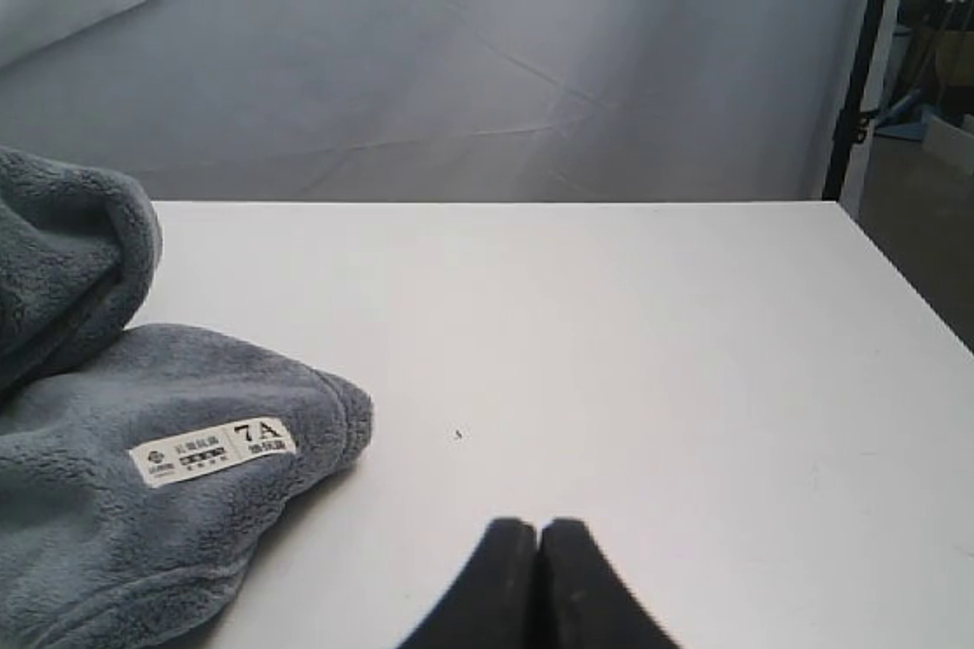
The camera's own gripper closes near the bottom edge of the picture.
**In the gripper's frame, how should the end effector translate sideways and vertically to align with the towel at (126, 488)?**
Move the gripper 13.5 centimeters to the left and 6.2 centimeters down.

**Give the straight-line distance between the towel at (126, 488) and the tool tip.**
22.1 centimeters away.

